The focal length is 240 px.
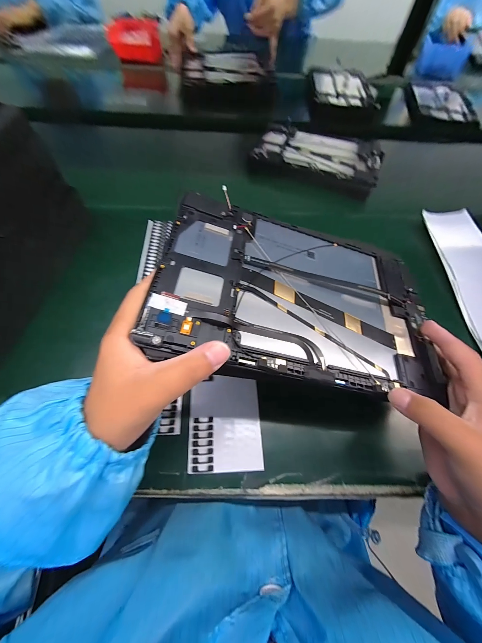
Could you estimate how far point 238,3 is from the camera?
2.685ft

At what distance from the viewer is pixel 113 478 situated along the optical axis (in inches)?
5.43

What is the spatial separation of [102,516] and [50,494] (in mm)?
37

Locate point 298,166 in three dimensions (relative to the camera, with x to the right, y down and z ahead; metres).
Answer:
(0.107, -0.288, 0.442)

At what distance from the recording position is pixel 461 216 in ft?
1.287

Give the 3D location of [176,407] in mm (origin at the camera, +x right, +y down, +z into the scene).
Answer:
(-67, 89, 252)

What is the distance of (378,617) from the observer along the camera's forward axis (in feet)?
0.540

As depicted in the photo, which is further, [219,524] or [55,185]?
[55,185]

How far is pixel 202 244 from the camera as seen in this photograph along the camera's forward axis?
0.194m

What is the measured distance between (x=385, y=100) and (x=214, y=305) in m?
1.039

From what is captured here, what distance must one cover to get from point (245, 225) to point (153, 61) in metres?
0.894

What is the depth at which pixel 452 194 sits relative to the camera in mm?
496

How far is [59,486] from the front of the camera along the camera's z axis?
124 mm

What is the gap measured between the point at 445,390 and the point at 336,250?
0.150 meters

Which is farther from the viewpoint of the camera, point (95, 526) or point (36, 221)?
point (36, 221)

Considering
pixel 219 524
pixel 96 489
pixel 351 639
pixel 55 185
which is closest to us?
pixel 96 489

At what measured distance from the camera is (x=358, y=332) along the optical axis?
19.6cm

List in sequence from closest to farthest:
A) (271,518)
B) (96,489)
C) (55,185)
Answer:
(96,489) < (271,518) < (55,185)

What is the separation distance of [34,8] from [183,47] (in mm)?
677

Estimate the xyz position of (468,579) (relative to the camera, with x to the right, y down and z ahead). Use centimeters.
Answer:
(15.7, 17.7, 16.6)

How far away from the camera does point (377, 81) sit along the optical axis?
0.737 m

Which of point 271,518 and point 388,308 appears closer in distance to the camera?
point 388,308

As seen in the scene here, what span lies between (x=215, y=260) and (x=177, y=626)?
9.82 inches
